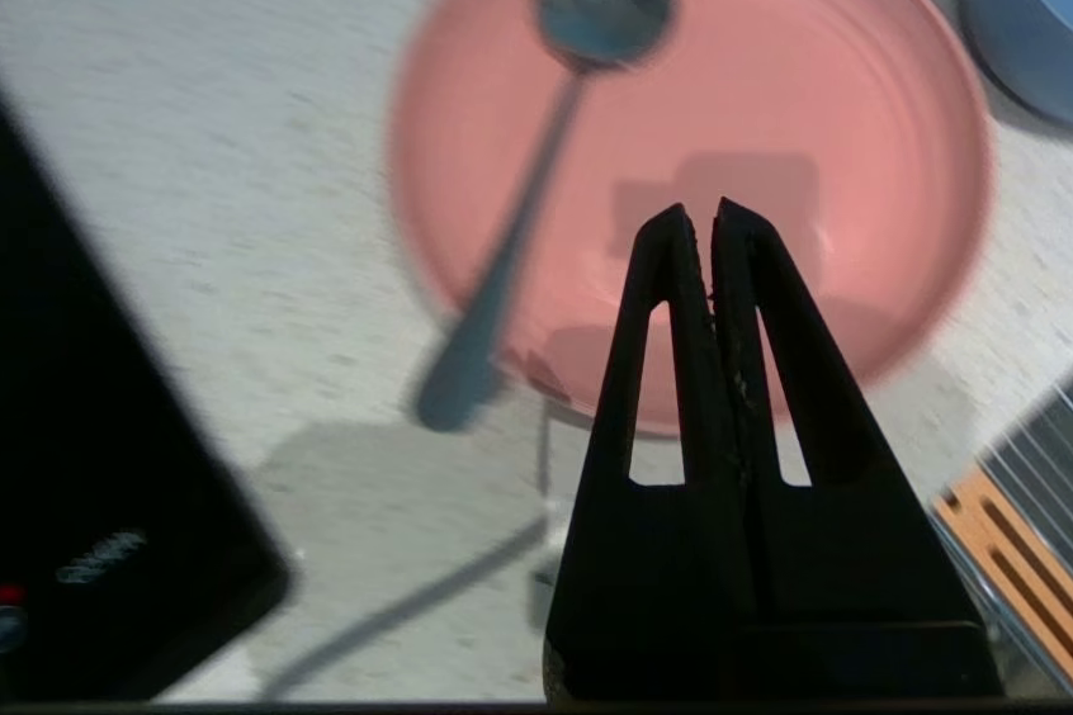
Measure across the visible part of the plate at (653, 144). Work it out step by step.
Actual span ≈ 19.9 cm
Endpoints: (388, 172), (986, 111)
Span in pixels = √((986 − 388)² + (172 − 111)²) = 601 px
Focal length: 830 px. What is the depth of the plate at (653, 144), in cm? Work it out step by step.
Distance = focal length × actual span ÷ span in pixels = 830 × 19.9 ÷ 601 = 27.5 cm
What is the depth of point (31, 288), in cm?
26.8
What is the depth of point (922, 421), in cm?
27.4
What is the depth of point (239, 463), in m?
0.259
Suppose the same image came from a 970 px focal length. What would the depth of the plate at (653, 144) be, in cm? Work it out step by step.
Distance = focal length × actual span ÷ span in pixels = 970 × 19.9 ÷ 601 = 32.1 cm
